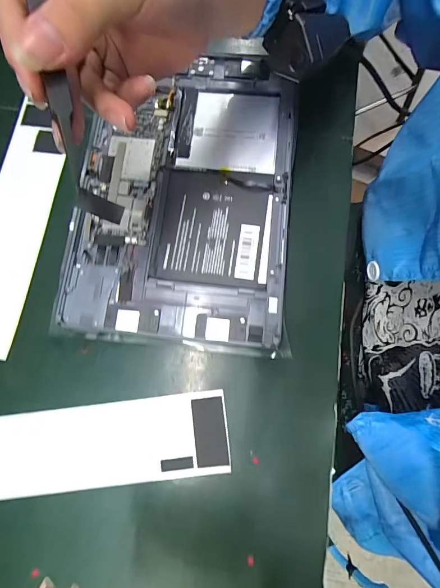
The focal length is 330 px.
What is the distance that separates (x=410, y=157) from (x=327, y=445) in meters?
0.25

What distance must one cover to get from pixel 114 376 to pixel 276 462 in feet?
0.46

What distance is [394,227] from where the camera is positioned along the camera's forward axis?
30.8 centimetres

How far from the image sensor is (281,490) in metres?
0.24

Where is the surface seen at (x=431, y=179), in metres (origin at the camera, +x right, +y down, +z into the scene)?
(0.161, -0.087, 0.253)

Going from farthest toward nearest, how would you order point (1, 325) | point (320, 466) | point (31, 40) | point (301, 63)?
point (1, 325) → point (320, 466) → point (301, 63) → point (31, 40)

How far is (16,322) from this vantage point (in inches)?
10.75

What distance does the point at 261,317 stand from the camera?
0.806 ft

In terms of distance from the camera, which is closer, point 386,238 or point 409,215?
point 409,215

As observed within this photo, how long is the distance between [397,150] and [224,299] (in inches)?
8.35

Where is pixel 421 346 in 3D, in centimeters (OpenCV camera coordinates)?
(17.3, 4.5, 28.5)

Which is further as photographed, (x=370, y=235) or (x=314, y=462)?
(x=370, y=235)

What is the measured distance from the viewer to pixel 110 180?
27.2cm

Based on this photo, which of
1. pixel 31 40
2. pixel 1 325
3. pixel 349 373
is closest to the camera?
pixel 31 40

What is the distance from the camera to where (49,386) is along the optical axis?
26.3cm

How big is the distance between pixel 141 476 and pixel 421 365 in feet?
0.80

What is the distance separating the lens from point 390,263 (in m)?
0.31

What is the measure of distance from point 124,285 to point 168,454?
5.16 inches

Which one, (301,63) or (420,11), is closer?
(301,63)

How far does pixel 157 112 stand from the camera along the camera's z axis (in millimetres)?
286

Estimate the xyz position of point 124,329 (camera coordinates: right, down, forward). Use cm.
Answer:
(-7.0, 2.6, 24.5)

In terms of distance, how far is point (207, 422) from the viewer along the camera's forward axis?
254 mm

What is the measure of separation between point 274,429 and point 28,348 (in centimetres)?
20.7
